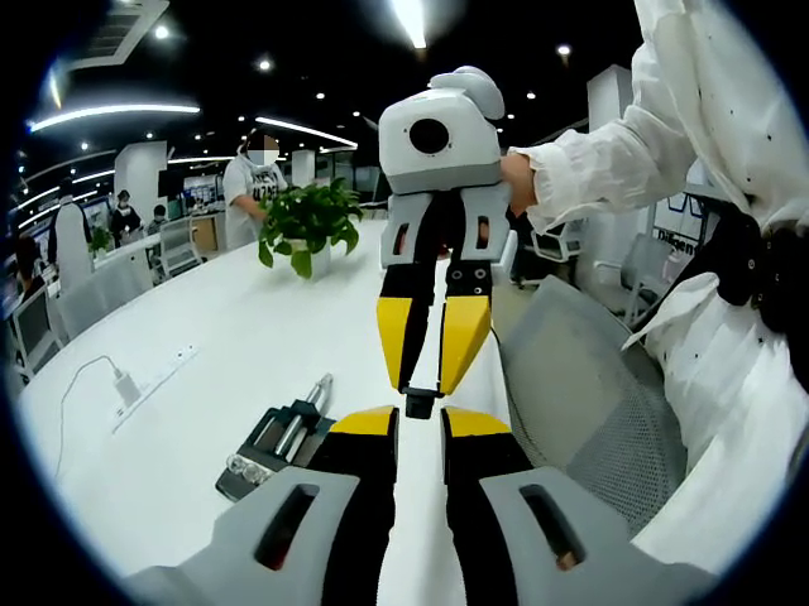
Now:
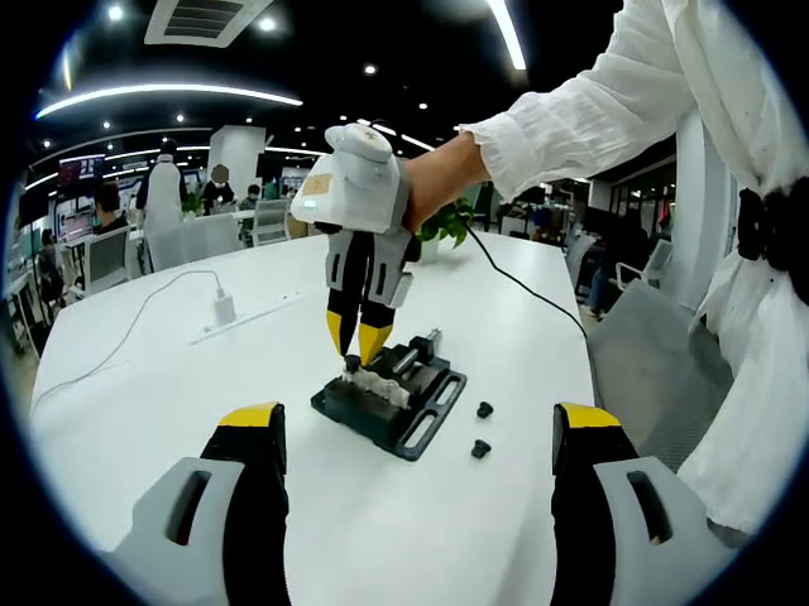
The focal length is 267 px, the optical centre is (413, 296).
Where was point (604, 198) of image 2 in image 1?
hidden
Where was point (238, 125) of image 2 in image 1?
[140, 143]
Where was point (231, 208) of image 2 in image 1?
[140, 235]
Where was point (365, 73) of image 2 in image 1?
[261, 70]
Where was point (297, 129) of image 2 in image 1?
[197, 137]
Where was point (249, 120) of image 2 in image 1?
[150, 136]
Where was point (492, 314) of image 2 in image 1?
hidden
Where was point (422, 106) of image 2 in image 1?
[320, 96]
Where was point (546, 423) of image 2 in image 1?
hidden
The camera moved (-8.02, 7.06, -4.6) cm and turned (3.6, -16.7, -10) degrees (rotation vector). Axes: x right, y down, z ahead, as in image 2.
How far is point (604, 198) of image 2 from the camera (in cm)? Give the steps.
In image 1: hidden, so can't triangulate
Depth ≈ 468.4 cm
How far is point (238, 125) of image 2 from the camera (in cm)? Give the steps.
In image 1: (140, 143)
Lens distortion: too large to triangulate
Depth ≈ 402.6 cm
